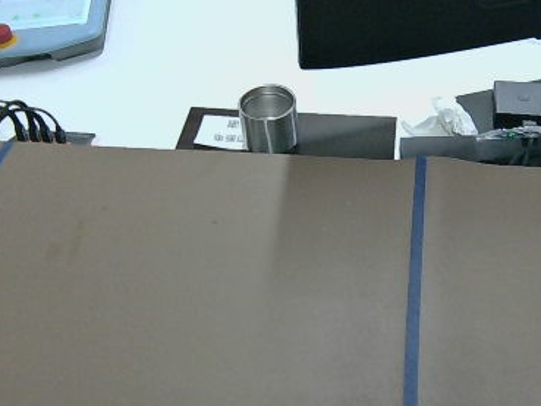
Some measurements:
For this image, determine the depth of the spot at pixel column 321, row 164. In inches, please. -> 24.1 in
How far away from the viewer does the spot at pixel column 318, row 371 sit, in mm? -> 487 mm
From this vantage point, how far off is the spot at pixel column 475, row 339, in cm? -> 49.1 cm
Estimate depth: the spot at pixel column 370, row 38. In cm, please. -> 65.1 cm
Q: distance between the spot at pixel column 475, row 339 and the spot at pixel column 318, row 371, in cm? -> 11.9 cm
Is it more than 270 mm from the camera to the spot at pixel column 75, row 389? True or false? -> true
